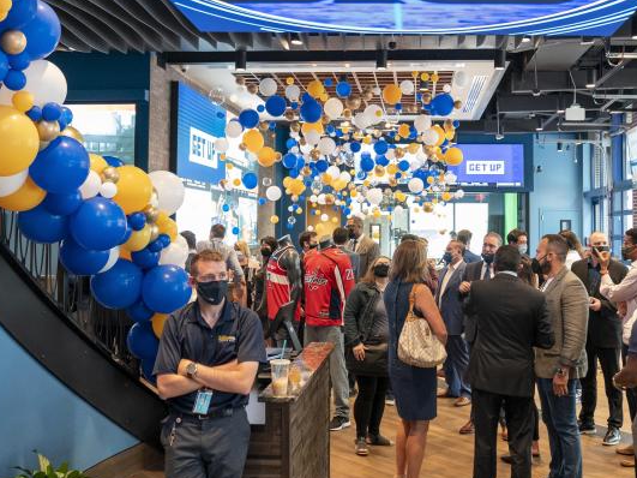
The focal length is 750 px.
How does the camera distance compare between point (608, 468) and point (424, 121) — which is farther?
point (424, 121)

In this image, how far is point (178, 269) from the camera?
442 centimetres

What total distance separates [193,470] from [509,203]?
18815mm

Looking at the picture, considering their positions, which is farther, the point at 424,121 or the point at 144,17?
the point at 424,121

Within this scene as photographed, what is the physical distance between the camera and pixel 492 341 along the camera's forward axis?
13.5 feet

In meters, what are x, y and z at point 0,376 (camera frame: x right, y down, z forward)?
(-1.56, 0.67, 3.88)

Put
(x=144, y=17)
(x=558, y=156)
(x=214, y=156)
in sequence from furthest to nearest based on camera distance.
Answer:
1. (x=558, y=156)
2. (x=214, y=156)
3. (x=144, y=17)

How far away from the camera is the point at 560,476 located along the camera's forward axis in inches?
186

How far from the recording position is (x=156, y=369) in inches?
124

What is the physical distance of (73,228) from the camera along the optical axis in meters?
3.65

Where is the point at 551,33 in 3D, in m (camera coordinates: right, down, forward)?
(1.68, -1.49, 5.22)

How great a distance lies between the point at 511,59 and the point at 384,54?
2.83 metres

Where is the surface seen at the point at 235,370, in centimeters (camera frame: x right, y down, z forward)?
(-33, 53, 310)

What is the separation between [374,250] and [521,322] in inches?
80.2

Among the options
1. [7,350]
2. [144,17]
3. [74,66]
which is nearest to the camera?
[7,350]

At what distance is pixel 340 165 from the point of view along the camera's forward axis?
15875mm

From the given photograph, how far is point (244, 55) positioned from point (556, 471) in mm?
6686

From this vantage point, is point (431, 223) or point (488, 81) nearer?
point (488, 81)

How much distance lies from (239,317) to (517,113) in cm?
1124

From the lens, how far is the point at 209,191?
13.1 m

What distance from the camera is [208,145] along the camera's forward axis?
1280 cm

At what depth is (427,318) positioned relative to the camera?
439 cm

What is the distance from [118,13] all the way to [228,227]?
654cm
